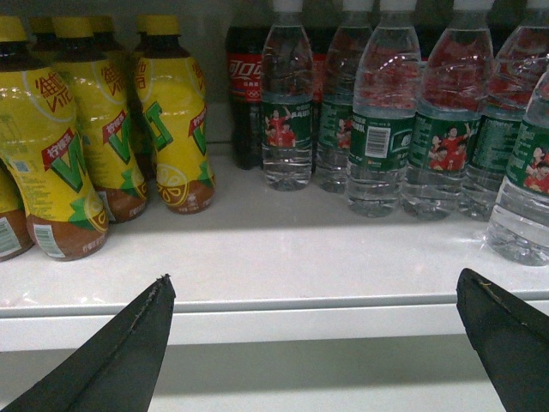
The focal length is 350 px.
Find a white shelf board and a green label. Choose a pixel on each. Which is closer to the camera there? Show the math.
White shelf board: at (271, 265), depth ≈ 32.2 cm
Green label: at (528, 160), depth ≈ 28.5 cm
Compare the depths: 28.5 < 32.2
Closer to the camera: green label
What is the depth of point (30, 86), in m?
0.247
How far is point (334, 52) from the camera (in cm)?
37.2
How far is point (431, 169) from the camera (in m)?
0.354
